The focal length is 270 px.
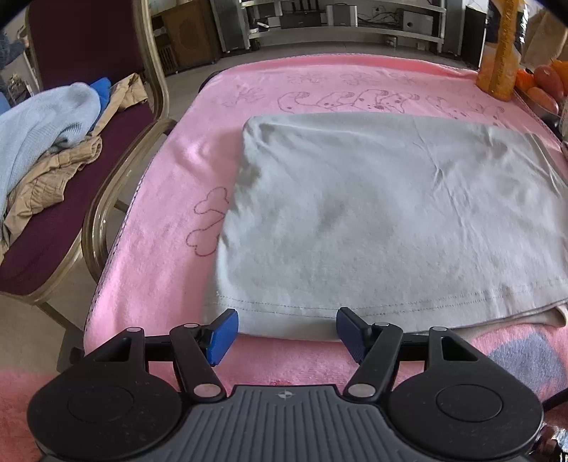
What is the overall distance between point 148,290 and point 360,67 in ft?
1.620

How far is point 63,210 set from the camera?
0.203m

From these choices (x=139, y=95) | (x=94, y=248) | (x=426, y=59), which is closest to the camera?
(x=94, y=248)

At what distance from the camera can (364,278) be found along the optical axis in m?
0.170

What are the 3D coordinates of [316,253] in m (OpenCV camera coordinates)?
(0.021, 0.001, 0.185)

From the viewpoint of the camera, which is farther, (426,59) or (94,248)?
(426,59)

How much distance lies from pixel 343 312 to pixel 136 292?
16.4cm

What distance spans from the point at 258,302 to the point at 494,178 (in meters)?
0.265

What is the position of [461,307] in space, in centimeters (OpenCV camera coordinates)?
(11.7, 3.8, 14.6)

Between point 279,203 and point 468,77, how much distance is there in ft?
1.767

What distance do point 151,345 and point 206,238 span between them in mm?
135

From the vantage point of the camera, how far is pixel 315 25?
1.527 metres

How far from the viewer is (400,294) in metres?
0.161

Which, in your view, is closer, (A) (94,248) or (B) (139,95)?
(A) (94,248)

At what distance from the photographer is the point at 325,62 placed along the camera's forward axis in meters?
0.412

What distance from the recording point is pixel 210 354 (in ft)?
0.321

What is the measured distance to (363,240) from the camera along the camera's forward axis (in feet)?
0.607

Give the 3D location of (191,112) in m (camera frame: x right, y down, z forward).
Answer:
(-0.149, -0.217, 0.354)

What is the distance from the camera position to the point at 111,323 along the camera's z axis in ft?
0.572

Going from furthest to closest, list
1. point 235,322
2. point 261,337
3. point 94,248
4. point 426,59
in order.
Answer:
point 426,59
point 94,248
point 261,337
point 235,322

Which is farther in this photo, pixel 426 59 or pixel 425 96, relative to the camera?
pixel 426 59

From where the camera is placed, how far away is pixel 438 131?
0.838 feet

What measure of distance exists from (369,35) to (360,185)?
2348mm
